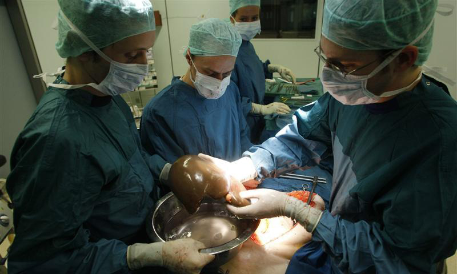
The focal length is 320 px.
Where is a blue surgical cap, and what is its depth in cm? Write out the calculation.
Position in the image: (213, 38)
Edge pixels: (189, 36), (240, 40)
Size in pixels = √((240 - 189)² + (40 - 36)²) = 51 px
True size ≈ 16.2 cm
Depth = focal length · true size / size in pixels = 320 · 16.2 / 51 = 101.6 cm
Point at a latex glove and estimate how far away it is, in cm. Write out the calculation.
Position in the image: (277, 208)
Edge pixels: (227, 205), (320, 216)
Size in pixels = √((320 - 227)² + (216 - 205)²) = 94 px
True size ≈ 22.0 cm
Depth = focal length · true size / size in pixels = 320 · 22.0 / 94 = 74.9 cm
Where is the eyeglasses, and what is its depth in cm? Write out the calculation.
Position in the image: (340, 66)
Edge pixels: (319, 57), (395, 51)
Size in pixels = √((395 - 319)² + (57 - 51)²) = 76 px
True size ≈ 15.8 cm
Depth = focal length · true size / size in pixels = 320 · 15.8 / 76 = 66.5 cm
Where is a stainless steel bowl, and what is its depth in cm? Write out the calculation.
Position in the image: (201, 226)
Edge pixels: (149, 215), (248, 238)
Size in pixels = √((248 - 149)² + (238 - 215)²) = 102 px
True size ≈ 27.9 cm
Depth = focal length · true size / size in pixels = 320 · 27.9 / 102 = 87.5 cm
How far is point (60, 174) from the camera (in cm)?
59.3
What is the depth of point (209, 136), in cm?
105.1
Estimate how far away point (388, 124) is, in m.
0.63
